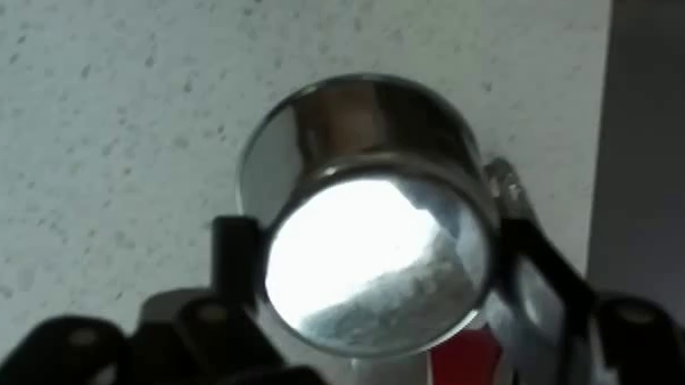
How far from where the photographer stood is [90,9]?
0.216 meters

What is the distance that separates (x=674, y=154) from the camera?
1.553 metres

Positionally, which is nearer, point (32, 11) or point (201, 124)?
point (32, 11)

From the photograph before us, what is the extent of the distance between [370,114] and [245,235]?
0.035m

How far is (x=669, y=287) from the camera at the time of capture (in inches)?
62.75

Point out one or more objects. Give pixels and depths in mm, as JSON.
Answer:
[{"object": "measuring cup", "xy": [373, 276], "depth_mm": 159}]

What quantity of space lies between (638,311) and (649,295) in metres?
1.580

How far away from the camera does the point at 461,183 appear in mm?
157

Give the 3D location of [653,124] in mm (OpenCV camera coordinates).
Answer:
(536, -120, 1564)

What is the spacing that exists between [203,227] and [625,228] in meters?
1.481

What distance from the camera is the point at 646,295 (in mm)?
1626

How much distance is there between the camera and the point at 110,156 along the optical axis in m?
0.228

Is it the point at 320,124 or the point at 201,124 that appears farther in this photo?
the point at 201,124

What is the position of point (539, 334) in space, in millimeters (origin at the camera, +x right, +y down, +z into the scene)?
(32, 24, 147)

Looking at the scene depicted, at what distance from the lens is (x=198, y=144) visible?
252mm

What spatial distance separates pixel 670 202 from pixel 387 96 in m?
1.505

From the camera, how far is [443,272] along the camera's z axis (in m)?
0.161

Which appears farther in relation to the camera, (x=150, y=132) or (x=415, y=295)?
(x=150, y=132)
